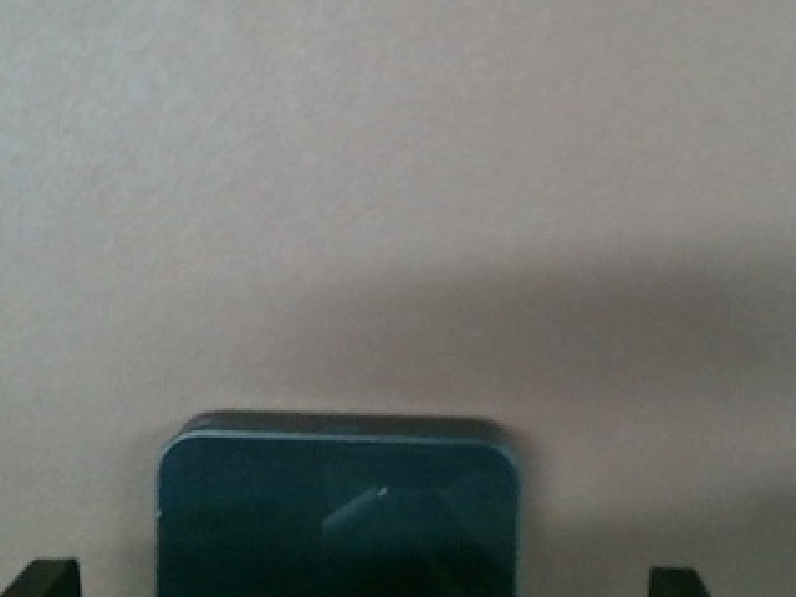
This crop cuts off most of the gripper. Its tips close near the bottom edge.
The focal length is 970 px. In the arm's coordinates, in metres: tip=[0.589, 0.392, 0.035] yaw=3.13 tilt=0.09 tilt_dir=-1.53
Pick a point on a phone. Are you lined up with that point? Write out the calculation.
Phone: pixel (339, 548)
Where the gripper would land: (381, 537)
Gap right in the picture ≈ -0.008 m
Gap up in the picture ≈ -0.002 m
Picture right, in the arm's axes = (cos(yaw), sin(yaw)) = (cos(3.13), sin(3.13)) = (-1.000, 0.012)
Picture up, in the arm's axes = (-sin(yaw), cos(yaw)) = (-0.012, -1.000)
Move = gap right × picture right + gap up × picture up = -0.008 × (-1.000, 0.012) + (-0.002) × (-0.012, -1.000) = (0.008, 0.002) m
Target = tip + move = (0.589, 0.392) + (0.008, 0.002) = (0.597, 0.394) m
Length of the move = √(0.008² + 0.002²) = 0.008 m
Lined up (within 0.02 m)? 0.008 < 0.02, so yes
